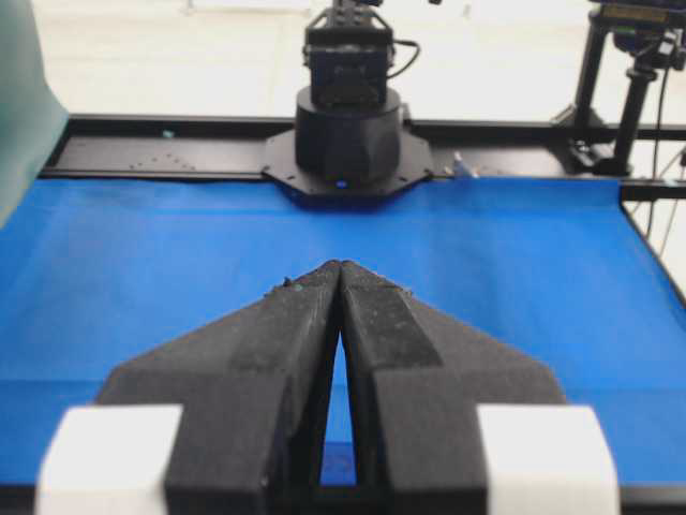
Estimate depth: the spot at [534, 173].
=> Close to 84 cm.
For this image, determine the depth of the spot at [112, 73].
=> Approximately 256 cm.
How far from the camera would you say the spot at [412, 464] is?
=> Depth: 8 cm.
